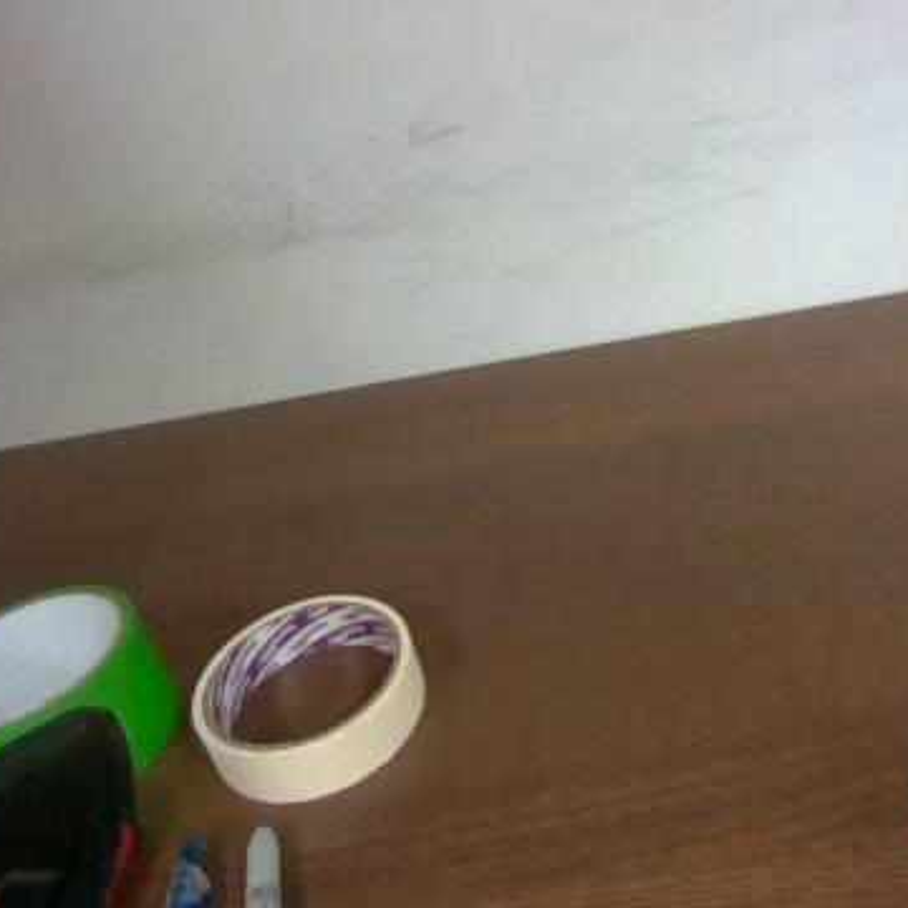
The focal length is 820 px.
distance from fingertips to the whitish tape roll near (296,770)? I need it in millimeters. 234 mm
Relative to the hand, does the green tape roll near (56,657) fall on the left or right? left
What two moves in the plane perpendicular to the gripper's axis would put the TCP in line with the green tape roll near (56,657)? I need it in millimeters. left 211 mm and down 166 mm
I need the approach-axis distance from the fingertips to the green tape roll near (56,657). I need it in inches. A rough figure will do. 8 in
